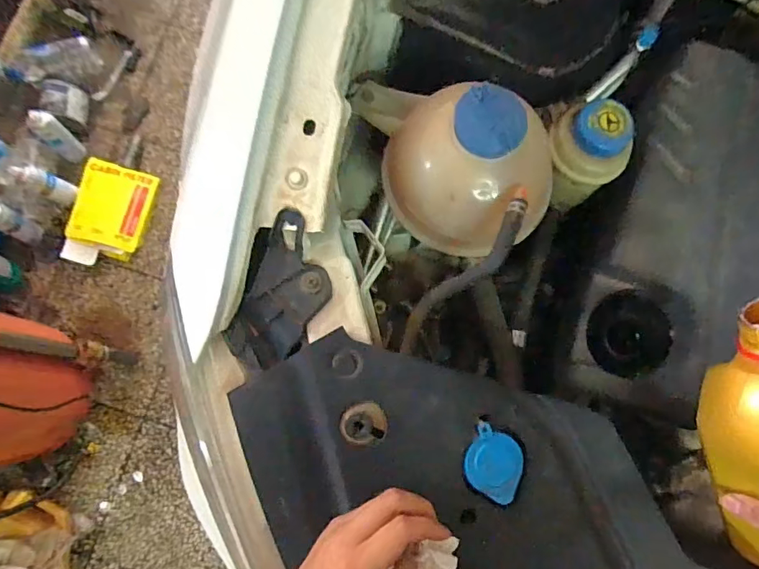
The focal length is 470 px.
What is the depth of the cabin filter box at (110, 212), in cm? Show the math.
Edges: (121, 165), (90, 266)
True size ≈ 30.7 cm
Size in the image = sqrt((121 - 90)^2 + (266 - 165)^2) = 106 px
Depth = focal length * true size / size in the image = 470 * 30.7 / 106 = 136.1 cm
